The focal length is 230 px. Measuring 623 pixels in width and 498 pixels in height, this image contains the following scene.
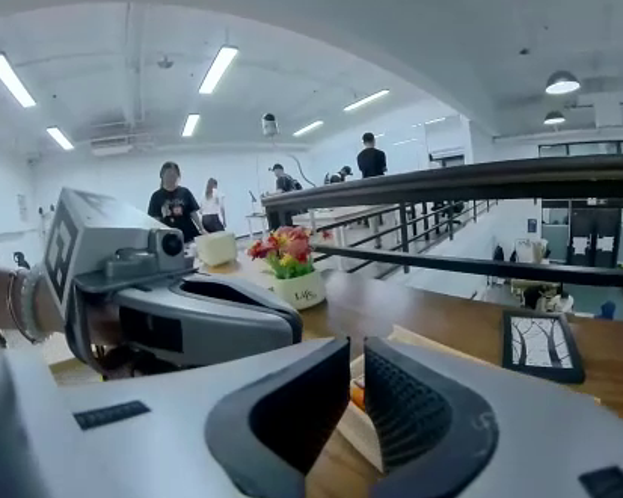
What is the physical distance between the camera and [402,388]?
73 mm

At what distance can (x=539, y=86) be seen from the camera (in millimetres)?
2168

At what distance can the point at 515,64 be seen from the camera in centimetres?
186.8

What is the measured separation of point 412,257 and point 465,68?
3303 millimetres

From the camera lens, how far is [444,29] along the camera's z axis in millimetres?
1566

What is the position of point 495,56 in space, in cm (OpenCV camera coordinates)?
(240.9, -266.9, 185.7)

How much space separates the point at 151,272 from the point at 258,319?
0.299 feet

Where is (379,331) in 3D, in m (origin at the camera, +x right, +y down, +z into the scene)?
(0.104, 0.133, 0.343)

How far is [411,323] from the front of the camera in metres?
0.339

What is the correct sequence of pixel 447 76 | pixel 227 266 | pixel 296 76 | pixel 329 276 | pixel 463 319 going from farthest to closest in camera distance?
pixel 296 76 → pixel 447 76 → pixel 227 266 → pixel 329 276 → pixel 463 319

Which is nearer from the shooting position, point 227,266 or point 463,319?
point 463,319

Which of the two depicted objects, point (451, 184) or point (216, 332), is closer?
point (216, 332)

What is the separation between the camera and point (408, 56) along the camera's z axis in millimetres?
1568

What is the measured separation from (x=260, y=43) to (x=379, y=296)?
328.7 centimetres

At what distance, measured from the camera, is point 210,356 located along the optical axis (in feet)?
0.347

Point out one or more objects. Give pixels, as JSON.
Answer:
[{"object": "orange tissue pack", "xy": [353, 390]}]

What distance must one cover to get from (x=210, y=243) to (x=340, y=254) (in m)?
0.491

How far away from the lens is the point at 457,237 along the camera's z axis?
2515 mm
